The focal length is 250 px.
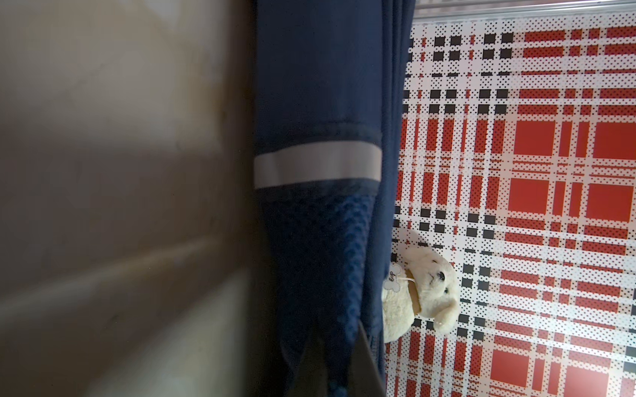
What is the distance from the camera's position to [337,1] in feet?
0.235

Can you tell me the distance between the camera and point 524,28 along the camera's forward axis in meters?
0.489

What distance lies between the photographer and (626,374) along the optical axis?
1.582 ft

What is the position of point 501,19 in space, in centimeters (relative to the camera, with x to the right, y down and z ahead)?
(38.9, -35.5, 50.1)

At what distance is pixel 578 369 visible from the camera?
50.7 cm

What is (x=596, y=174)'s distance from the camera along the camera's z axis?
1.545 ft

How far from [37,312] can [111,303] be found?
1.5cm

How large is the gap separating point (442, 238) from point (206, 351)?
0.576m

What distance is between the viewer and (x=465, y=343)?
0.576 metres

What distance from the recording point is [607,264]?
1.563 feet

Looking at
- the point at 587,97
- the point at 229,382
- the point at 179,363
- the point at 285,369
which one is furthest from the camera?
the point at 587,97

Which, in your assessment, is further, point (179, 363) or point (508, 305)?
point (508, 305)

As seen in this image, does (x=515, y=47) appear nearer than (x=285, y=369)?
No

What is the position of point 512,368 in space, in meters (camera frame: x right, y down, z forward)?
(0.433, 0.353, 0.548)

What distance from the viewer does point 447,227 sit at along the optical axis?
22.41 inches

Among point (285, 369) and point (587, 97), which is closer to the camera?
point (285, 369)

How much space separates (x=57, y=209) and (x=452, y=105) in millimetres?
639

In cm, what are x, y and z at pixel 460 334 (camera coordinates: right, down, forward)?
(33.2, 29.5, 57.8)

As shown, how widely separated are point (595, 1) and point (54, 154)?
2.527ft

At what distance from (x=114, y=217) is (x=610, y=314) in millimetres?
793

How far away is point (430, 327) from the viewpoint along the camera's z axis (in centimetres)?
59.8

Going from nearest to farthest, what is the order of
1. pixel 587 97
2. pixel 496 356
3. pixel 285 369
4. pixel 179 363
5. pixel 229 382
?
pixel 179 363
pixel 229 382
pixel 285 369
pixel 587 97
pixel 496 356

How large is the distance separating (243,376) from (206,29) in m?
0.146
